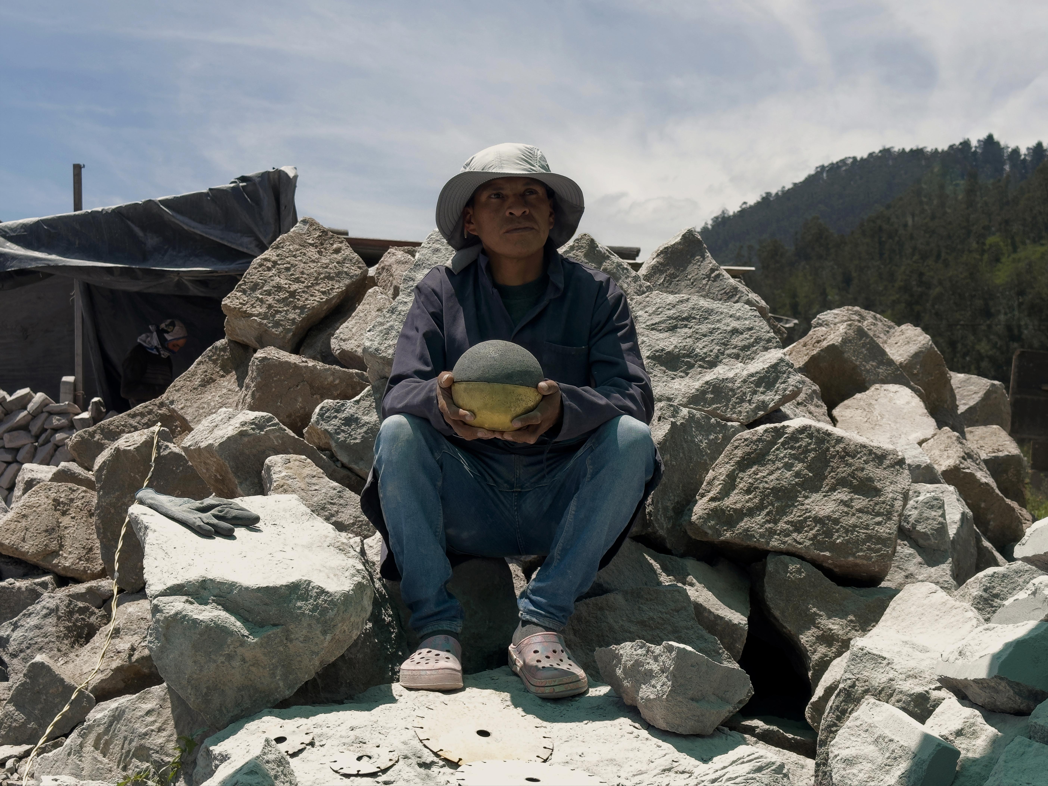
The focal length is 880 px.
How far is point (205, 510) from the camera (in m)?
2.68
